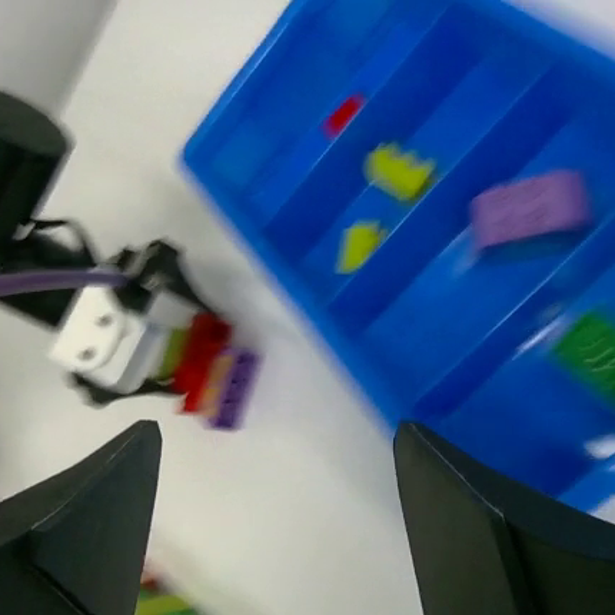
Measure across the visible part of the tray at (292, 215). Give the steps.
Real span ≈ 20.0 cm
Opposite edges: (385, 421), (585, 45)
Span in the image = √((585 - 385)² + (421 - 45)²) = 426 px
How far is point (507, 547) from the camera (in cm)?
7.7
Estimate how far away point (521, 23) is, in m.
0.277
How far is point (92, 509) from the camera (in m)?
0.094
